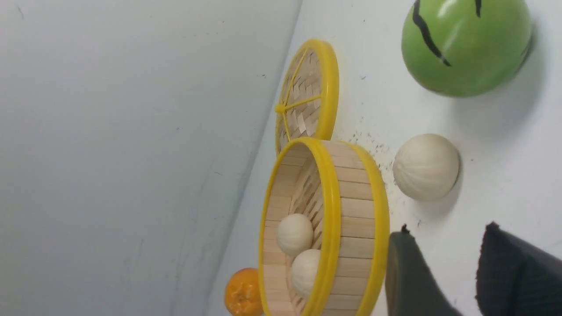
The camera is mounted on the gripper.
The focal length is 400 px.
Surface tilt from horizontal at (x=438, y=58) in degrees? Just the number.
39
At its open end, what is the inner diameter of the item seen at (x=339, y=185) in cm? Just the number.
21.6
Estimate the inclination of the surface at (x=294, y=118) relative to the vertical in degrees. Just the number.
82
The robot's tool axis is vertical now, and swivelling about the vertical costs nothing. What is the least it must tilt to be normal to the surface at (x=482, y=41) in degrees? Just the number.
71
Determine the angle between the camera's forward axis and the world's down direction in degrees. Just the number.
72
